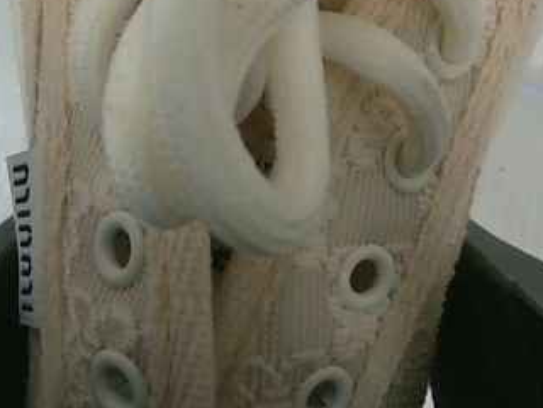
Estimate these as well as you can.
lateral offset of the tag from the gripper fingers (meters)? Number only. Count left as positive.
0.030
